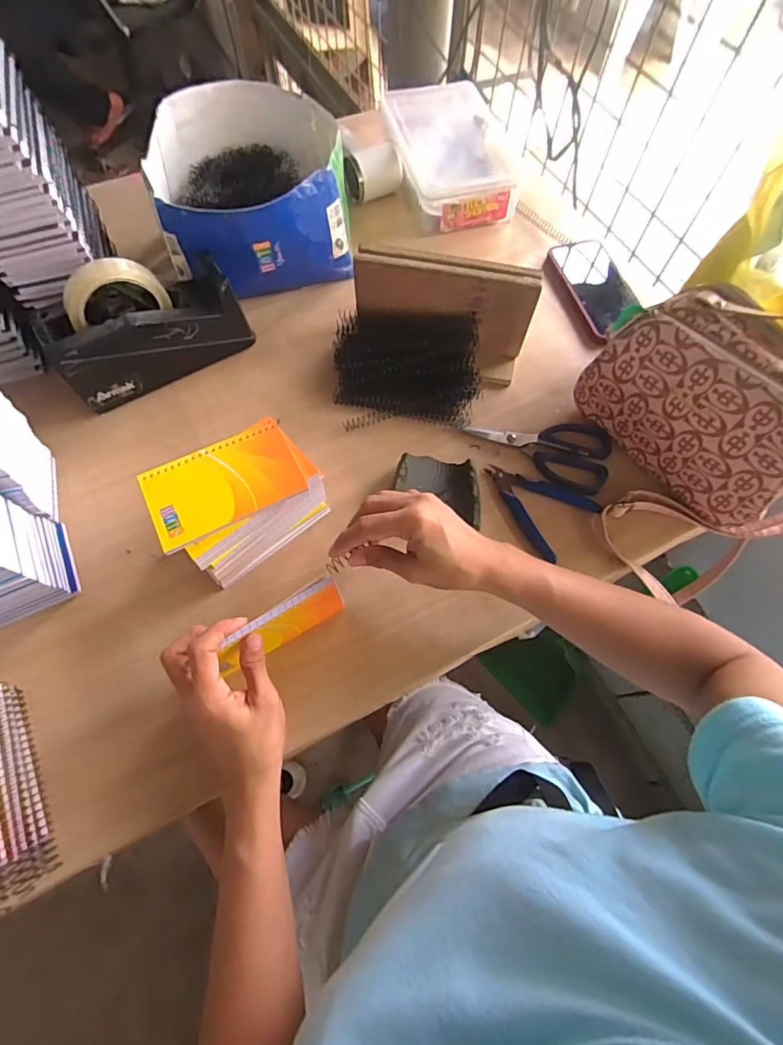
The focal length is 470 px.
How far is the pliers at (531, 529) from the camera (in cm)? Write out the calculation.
Edge pixels: (486, 468), (601, 513)
Real size parallel to the image plane ≈ 13.3 cm
Size in pixels = √((601 − 486)² + (513 − 468)²) = 123 px
Distance = focal length × real size ÷ size in pixels = 470 × 13.3 ÷ 123 = 50.8 cm
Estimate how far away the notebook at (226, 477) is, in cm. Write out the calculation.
Edge pixels: (150, 517), (300, 450)
Real size parallel to the image plane ≈ 14.8 cm
Size in pixels = √((300 − 150)² + (517 − 450)²) = 164 px
Distance = focal length × real size ÷ size in pixels = 470 × 14.8 ÷ 164 = 42.4 cm
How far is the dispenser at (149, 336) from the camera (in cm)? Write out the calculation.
Edge pixels: (47, 366), (231, 287)
Real size parallel to the image plane ≈ 22.4 cm
Size in pixels = √((231 − 47)² + (366 − 287)²) = 200 px
Distance = focal length × real size ÷ size in pixels = 470 × 22.4 ÷ 200 = 52.6 cm
